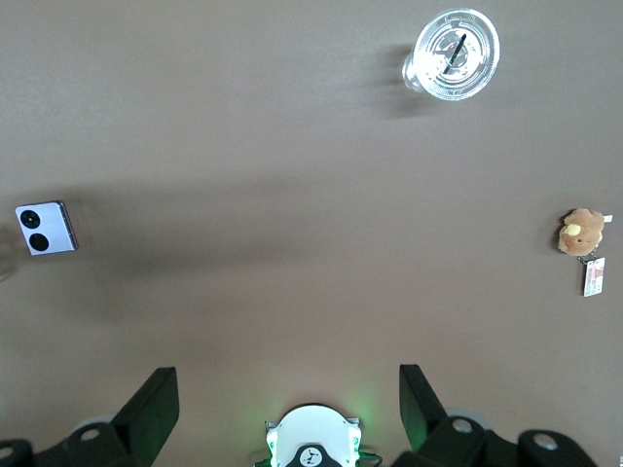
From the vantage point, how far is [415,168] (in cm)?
59.7

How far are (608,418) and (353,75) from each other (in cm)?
81.7

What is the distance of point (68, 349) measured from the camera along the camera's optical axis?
698 millimetres

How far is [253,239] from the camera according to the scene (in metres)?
0.633

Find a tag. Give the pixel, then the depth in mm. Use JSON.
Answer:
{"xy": [594, 277], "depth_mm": 650}

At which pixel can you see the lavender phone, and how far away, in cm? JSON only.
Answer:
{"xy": [45, 229], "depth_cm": 61.1}

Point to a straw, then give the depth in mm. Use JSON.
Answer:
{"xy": [457, 52], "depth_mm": 416}

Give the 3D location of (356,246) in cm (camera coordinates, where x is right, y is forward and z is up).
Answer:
(7.2, 63.6, -2.0)

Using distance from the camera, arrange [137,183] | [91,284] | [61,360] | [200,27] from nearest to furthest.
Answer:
[200,27], [137,183], [91,284], [61,360]

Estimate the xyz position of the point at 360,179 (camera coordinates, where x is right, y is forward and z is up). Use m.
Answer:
(0.075, 0.602, 0.089)

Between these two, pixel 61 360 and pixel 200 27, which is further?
pixel 61 360

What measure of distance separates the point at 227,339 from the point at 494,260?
1.615ft

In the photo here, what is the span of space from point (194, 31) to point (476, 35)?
0.382 m

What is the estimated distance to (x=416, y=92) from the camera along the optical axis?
56.4cm

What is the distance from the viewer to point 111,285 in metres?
0.660

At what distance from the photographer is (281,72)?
1.822ft

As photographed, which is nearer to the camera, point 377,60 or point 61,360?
point 377,60

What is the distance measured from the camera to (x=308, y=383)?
2.354 feet

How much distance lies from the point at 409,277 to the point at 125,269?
0.493m

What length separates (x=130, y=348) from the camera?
0.697m
